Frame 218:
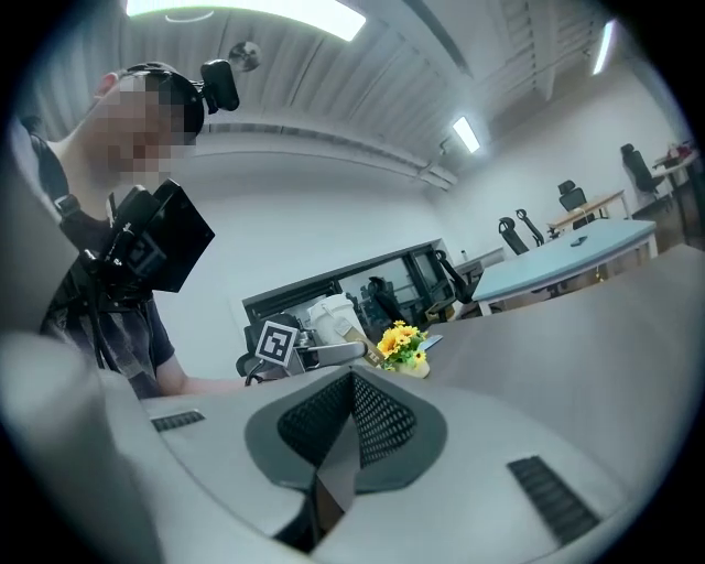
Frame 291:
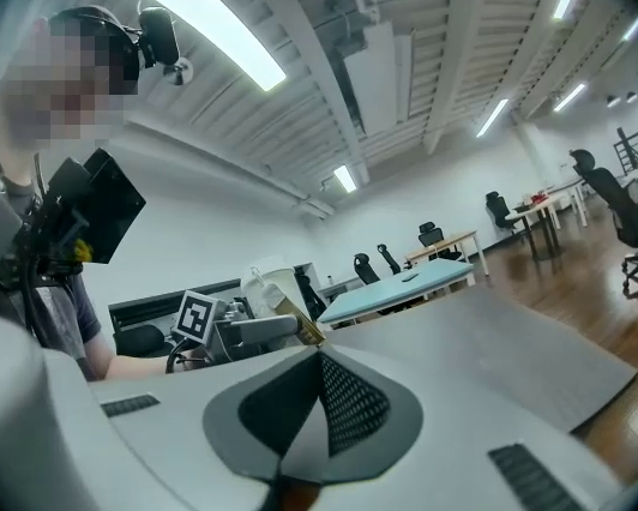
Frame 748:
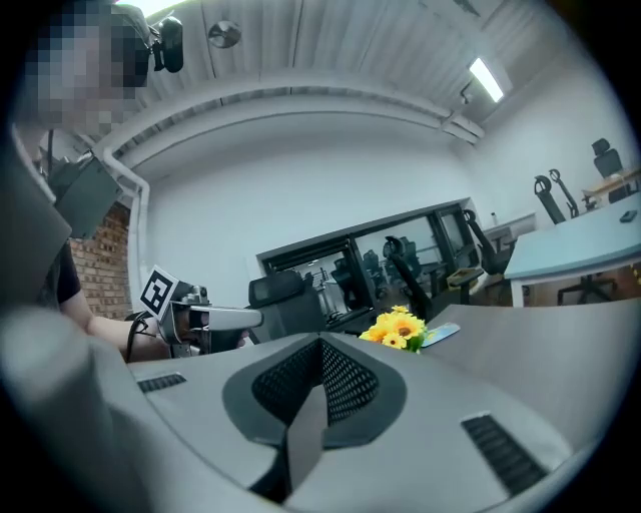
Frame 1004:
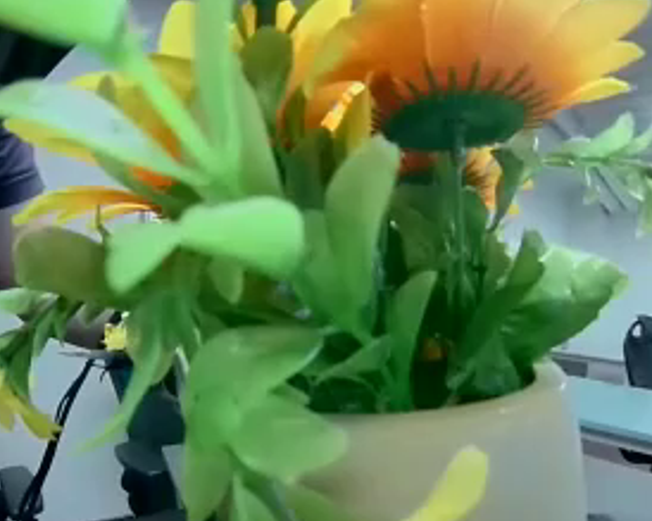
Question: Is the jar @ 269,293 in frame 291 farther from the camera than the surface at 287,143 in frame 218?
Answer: no

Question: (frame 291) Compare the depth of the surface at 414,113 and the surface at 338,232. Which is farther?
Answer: the surface at 338,232

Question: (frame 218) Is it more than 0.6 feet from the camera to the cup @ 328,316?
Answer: yes

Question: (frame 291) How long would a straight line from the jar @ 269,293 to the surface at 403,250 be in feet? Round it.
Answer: 14 feet

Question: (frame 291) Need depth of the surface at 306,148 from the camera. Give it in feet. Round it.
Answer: 8 feet

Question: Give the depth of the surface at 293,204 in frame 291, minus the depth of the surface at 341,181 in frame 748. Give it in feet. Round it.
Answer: 5 feet

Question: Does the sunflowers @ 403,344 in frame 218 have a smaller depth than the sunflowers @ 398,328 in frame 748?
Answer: no

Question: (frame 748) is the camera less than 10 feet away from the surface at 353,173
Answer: yes

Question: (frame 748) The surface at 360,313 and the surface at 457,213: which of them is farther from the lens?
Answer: the surface at 457,213

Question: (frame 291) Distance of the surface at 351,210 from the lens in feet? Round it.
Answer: 14 feet

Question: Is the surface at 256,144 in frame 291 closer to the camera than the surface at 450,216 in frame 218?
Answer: yes

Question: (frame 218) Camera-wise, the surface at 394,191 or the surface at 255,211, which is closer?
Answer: the surface at 255,211

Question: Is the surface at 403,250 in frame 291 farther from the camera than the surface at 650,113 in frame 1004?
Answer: yes

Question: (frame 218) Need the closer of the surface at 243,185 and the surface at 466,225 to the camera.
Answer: the surface at 243,185

